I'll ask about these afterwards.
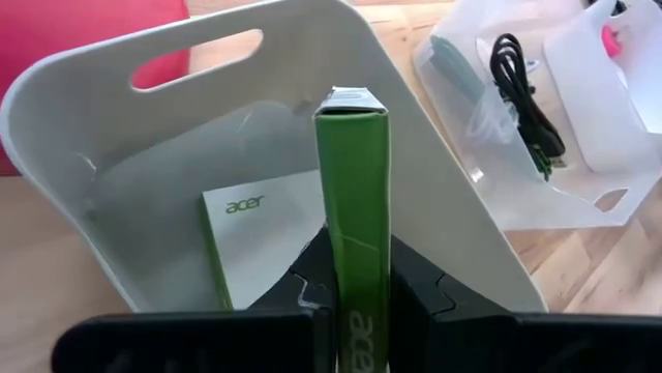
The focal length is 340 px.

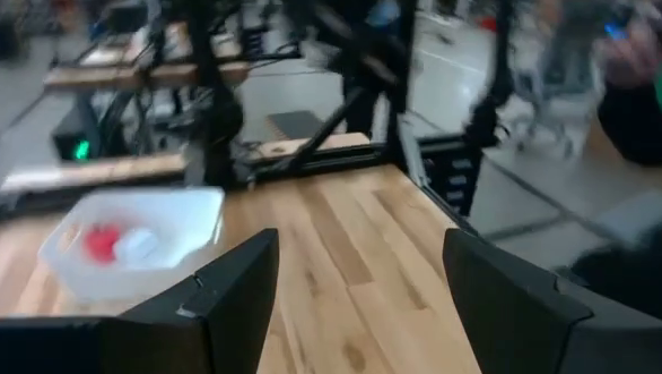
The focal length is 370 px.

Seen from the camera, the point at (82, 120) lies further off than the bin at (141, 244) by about 43 in.
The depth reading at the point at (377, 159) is 32 in.
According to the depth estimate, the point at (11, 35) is 153 in from the camera.
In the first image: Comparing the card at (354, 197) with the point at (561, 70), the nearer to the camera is the card at (354, 197).
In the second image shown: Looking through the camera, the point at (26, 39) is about 155 in away.
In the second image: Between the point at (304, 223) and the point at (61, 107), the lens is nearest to the point at (304, 223).
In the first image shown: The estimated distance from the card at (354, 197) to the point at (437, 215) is 5 in.
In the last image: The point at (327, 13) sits 15 in from the camera.
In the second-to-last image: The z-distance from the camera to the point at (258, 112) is 8 in.
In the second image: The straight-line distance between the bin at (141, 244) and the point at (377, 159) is 20 in.
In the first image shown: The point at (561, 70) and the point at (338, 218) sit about 18 in from each other.
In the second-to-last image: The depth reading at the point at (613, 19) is 16 in.
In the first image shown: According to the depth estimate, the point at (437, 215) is 8 in from the camera.
